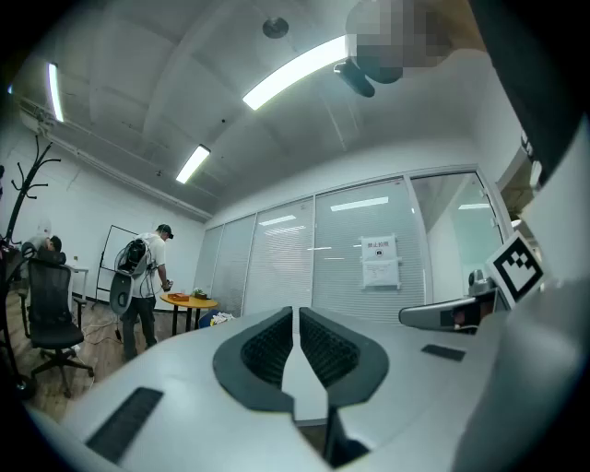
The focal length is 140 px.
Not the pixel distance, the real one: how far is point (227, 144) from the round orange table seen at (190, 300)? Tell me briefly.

Roughly 3.12 meters in a straight line.

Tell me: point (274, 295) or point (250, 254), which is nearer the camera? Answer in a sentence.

The closer one is point (274, 295).

